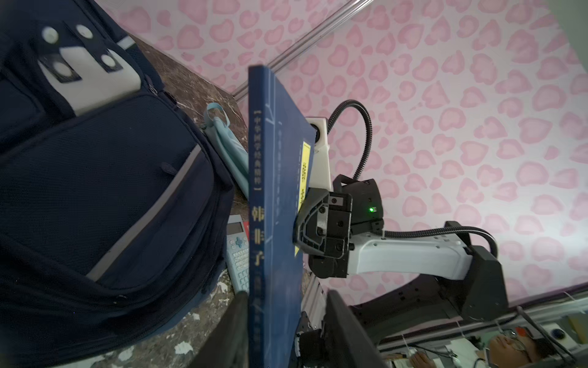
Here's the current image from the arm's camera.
<question>If the calculator at pixel [237, 243] stays put, does the blue book at pixel [280, 131] need a nudge closer to the camera or farther from the camera to meet it?
Options: closer | farther</question>
<answer>farther</answer>
<question>Direction to move the calculator at pixel [237, 243] so it's aligned with the gripper (right/left, image frame)?
Options: right | left</question>
<answer>right</answer>
<question>Which direction in the image, down or up, should the calculator at pixel [237, 243] be moved toward the blue book at pixel [280, 131]?
Options: up | down</question>
<answer>up</answer>
